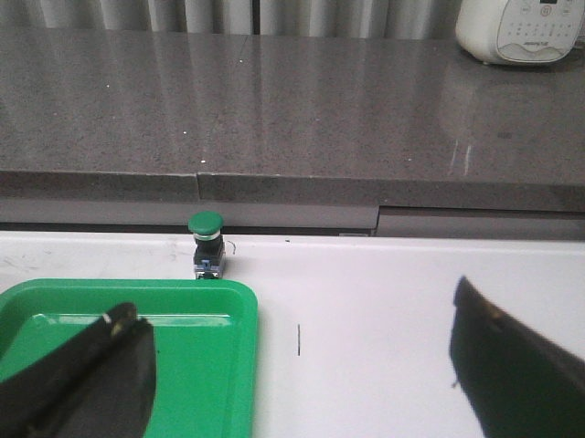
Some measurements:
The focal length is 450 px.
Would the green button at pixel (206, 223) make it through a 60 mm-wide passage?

Yes.

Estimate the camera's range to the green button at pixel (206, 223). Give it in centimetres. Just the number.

48.5

